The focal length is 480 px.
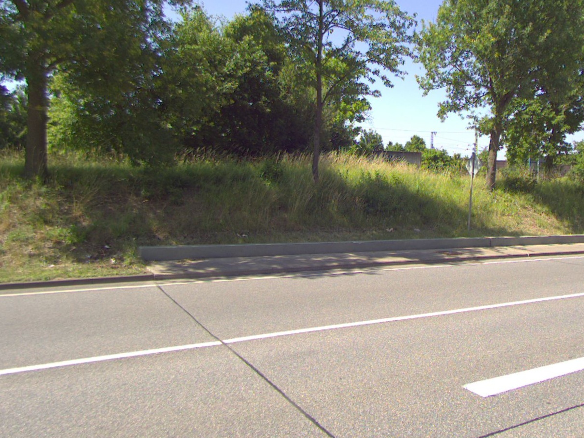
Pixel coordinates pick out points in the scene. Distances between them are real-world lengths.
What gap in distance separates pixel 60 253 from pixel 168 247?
2225 mm

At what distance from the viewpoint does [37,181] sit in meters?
13.5

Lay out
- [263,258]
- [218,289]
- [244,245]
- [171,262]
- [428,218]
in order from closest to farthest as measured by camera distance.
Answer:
1. [218,289]
2. [171,262]
3. [263,258]
4. [244,245]
5. [428,218]

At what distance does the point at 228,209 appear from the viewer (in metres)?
14.3

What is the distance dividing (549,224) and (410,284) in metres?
13.3

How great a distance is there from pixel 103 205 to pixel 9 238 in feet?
7.69

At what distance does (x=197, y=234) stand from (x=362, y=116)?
26185 mm

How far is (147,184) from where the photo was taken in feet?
47.1

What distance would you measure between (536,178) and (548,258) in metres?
13.7

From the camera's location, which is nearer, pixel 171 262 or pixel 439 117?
pixel 171 262

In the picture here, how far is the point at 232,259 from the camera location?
34.5ft

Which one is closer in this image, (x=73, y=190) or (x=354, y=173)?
(x=73, y=190)

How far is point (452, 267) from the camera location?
10.6m

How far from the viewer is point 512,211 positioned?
19.0m

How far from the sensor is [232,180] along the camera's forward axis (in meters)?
15.6

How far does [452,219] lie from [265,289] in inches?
434

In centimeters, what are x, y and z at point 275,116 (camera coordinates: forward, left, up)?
(2509, 84, 515)

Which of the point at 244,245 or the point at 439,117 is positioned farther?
the point at 439,117

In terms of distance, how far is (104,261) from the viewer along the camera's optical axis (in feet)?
30.8

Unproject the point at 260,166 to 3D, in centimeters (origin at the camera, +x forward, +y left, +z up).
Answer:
(1666, 104, 173)

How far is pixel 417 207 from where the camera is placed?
667 inches

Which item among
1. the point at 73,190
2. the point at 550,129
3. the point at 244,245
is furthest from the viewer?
the point at 550,129

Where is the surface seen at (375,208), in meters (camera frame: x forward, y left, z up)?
(15.90, -2.84, 0.36)
